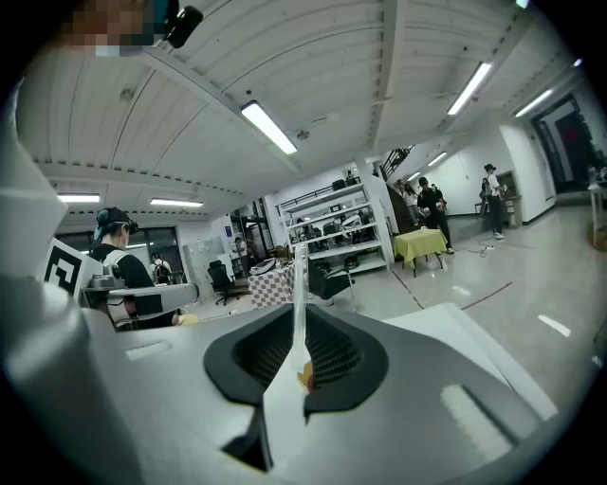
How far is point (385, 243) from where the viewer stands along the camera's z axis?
2.896 m

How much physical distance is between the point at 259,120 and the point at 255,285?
216.8 cm

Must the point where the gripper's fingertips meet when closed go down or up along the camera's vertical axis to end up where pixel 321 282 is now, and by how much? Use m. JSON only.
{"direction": "down", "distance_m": 0.473}

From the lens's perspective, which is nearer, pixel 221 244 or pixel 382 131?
pixel 382 131

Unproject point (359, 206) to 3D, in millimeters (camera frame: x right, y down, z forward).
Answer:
(1231, -622, 2816)

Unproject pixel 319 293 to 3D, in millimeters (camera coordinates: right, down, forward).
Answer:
(215, 673, 1598)

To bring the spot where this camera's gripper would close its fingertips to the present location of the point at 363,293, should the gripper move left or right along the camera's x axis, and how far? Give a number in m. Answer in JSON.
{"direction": "right", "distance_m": 1.031}

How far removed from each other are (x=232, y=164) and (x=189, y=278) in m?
3.610

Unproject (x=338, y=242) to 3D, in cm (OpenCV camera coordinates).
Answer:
(98.9, 18.8, 370.8)

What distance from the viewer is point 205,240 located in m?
4.401

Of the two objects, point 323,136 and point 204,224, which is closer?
point 323,136

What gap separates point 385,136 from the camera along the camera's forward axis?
2.750 metres

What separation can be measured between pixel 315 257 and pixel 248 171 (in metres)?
2.521

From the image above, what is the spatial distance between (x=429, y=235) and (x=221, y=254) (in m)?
5.542

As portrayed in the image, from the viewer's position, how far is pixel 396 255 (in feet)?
8.107

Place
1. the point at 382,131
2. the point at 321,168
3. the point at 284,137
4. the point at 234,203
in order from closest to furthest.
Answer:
the point at 284,137
the point at 382,131
the point at 321,168
the point at 234,203

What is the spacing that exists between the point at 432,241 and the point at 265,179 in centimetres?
395.6

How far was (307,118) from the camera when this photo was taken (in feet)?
6.325

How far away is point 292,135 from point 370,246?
2.640 metres

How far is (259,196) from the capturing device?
4131 mm

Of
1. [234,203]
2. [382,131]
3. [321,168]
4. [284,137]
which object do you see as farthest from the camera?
[234,203]

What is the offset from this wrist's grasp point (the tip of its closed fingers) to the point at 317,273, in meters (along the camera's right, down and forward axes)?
(0.192, 0.367, 1.459)

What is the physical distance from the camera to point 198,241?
159.72 inches

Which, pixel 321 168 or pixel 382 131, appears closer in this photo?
pixel 382 131

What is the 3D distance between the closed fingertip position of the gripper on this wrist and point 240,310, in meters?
3.284

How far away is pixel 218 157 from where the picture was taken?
221.6cm

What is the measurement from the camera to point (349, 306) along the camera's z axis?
1904 mm
